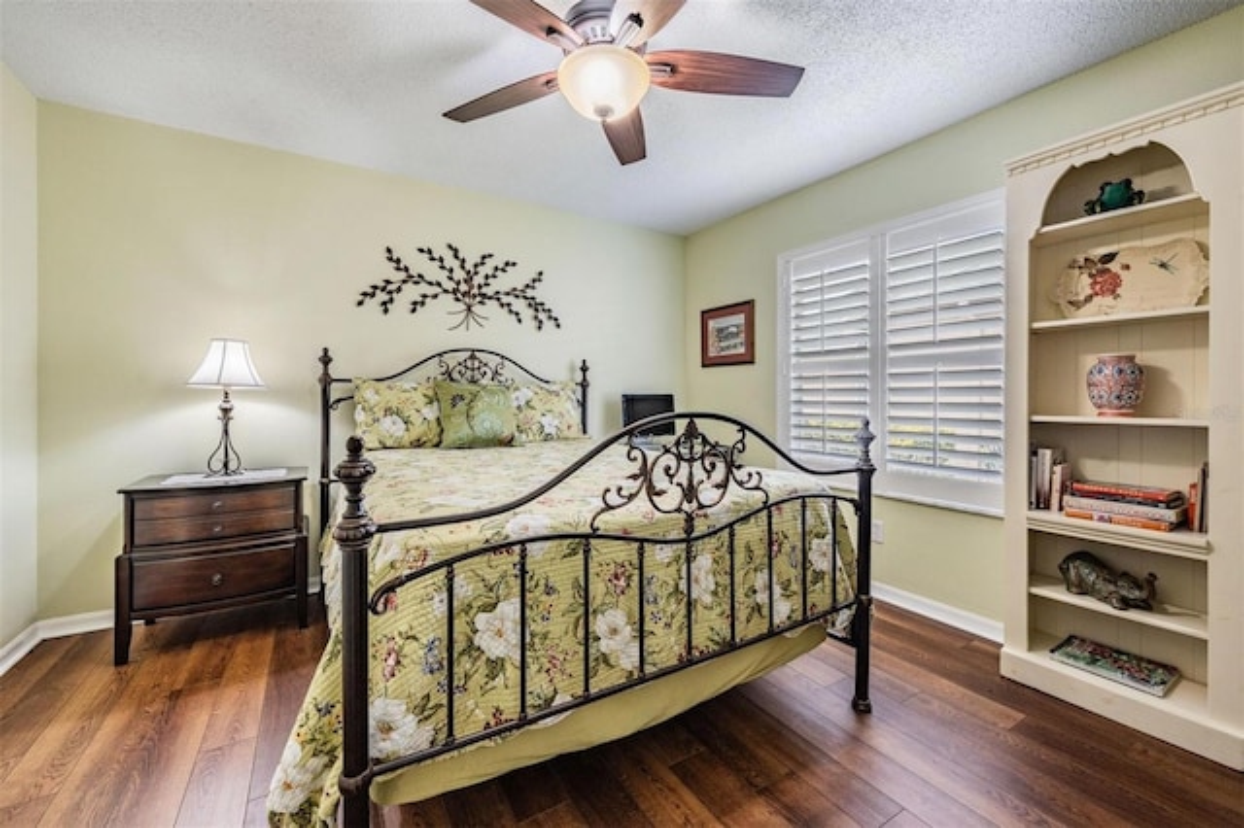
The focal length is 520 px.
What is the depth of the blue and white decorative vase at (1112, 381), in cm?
193.0
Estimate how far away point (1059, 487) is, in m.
2.10
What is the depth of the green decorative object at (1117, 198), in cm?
194.3
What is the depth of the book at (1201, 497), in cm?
176.6
